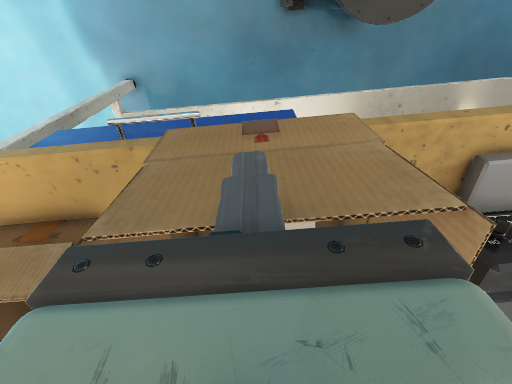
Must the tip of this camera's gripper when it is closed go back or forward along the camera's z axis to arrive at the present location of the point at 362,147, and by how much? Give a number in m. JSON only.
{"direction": "forward", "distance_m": 0.106}

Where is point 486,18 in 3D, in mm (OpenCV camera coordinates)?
(911, -685, 1027)

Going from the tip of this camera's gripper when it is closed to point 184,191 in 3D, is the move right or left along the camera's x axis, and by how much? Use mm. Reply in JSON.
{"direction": "left", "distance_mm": 57}

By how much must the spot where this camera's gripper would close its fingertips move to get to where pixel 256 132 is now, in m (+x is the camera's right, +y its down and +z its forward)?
(0.004, -0.059, 0.165)

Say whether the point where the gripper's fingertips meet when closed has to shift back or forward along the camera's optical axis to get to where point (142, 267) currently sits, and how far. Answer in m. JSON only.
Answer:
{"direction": "back", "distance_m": 0.092}

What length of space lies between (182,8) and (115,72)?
388mm

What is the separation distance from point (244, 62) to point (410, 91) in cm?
66.3

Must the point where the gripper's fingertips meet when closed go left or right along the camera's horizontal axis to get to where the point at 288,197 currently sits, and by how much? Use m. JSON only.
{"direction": "right", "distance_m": 0.027}

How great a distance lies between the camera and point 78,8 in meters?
0.98

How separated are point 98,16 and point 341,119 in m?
1.12

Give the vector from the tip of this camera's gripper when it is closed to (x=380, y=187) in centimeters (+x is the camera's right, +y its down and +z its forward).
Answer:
(9.7, 1.3, 3.2)

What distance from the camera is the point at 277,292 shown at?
61mm

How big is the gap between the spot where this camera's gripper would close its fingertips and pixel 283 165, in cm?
8.9

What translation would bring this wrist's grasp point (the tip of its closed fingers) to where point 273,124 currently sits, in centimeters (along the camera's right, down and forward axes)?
(2.6, -7.3, 18.3)

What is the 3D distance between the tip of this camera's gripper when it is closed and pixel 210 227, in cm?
4.9

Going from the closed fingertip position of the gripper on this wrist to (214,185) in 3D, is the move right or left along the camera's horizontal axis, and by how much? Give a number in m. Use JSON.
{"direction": "left", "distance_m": 0.032}

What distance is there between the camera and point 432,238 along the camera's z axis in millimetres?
71

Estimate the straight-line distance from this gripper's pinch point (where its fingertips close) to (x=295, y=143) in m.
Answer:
0.14

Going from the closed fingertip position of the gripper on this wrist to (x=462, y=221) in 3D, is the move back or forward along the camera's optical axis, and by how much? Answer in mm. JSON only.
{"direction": "forward", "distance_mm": 30}

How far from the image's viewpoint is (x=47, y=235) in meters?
0.43
